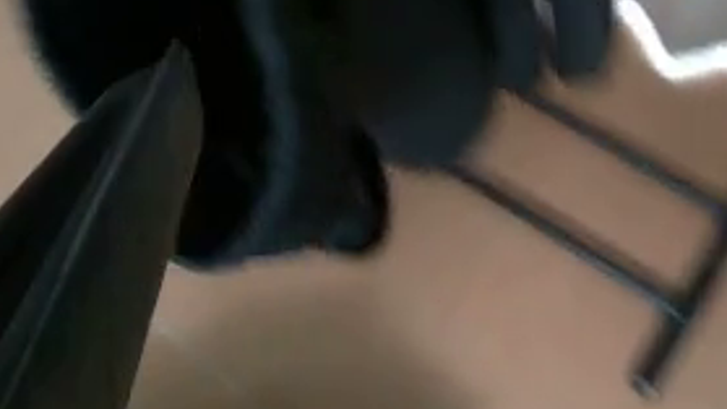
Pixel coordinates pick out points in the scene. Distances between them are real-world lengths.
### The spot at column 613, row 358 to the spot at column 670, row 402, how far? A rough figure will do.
About 0.1 meters apart.

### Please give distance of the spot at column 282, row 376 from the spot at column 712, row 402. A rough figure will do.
I'd say 0.6 meters.

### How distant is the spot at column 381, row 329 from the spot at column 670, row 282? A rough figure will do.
Estimated: 0.4 meters.

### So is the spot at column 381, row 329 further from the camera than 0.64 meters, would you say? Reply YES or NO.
YES

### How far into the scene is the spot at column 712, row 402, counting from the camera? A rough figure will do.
The spot at column 712, row 402 sits about 1.2 meters away.

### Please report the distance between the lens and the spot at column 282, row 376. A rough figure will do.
1.2 meters, roughly.

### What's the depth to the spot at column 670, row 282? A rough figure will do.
Around 1.2 meters.

